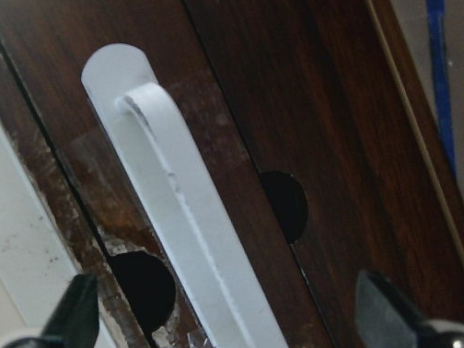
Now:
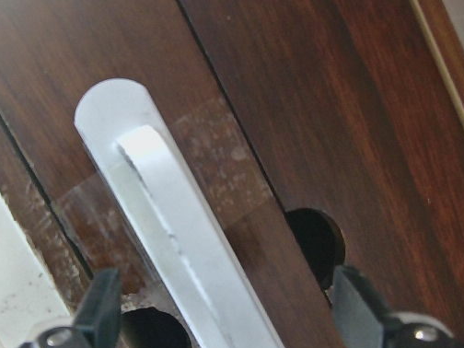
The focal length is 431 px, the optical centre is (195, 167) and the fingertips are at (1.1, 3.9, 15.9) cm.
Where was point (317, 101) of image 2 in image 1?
[288, 80]
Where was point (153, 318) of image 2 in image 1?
[142, 259]
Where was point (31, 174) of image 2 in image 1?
[39, 123]
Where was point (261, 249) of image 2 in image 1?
[237, 204]
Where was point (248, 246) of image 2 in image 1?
[227, 200]
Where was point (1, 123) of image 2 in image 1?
[14, 75]
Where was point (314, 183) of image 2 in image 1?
[284, 150]
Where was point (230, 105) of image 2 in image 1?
[216, 77]
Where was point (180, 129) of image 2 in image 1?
[173, 94]
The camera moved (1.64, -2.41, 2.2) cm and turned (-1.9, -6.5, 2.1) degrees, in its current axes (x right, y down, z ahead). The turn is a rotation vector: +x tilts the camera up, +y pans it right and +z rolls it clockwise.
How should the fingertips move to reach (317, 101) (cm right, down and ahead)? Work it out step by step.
Same point in image 1: (288, 80)
Lens distortion: small
Corrected for the turn = (288, 80) rotated by (1.9, 6.5, -2.1) degrees = (338, 58)
Parallax in y = 58 - 101 = -43 px
Pixels from centre = 58 - 167 = -109 px
Depth = (focal length × move down - pixels from centre × move ahead) / parallax = (431 × (-2.41) - (-109) × 2.2) / (-43) = (-1038.71 - (-239.8)) / (-43) = -798.91 / (-43) = 18.6 cm
Right of the camera = (x - centre x) × depth / focal length = (317 - 195) × 18.6 / 431 = 5.3 cm
Down from the camera = (y - centre y) × depth / focal length = (101 - 167) × 18.6 / 431 = -2.8 cm
From the fingertips = (right, down, depth) - fingertips = (5.3, -2.8, 18.6) - (1.1, 3.9, 15.9) = (4.2, -6.7, 2.7) cm
Between the fingers? no
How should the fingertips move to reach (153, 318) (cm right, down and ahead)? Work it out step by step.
Same point in image 1: (142, 259)
Lens distortion: small
Corrected for the turn = (142, 259) rotated by (1.9, 6.5, -2.1) degrees = (194, 245)
Parallax in y = 245 - 318 = -73 px
Pixels from centre = 245 - 167 = 78 px
Depth = (focal length × move down - pixels from centre × move ahead) / parallax = (431 × (-2.41) - 78 × 2.2) / (-73) = (-1038.71 - 171.6) / (-73) = -1210.31 / (-73) = 16.6 cm
Right of the camera = (x - centre x) × depth / focal length = (153 - 195) × 16.6 / 431 = -1.6 cm
Down from the camera = (y - centre y) × depth / focal length = (318 - 167) × 16.6 / 431 = 5.8 cm
From the fingertips = (right, down, depth) - fingertips = (-1.6, 5.8, 16.6) - (1.1, 3.9, 15.9) = (-2.7, 1.9, 0.7) cm
Between the fingers? no
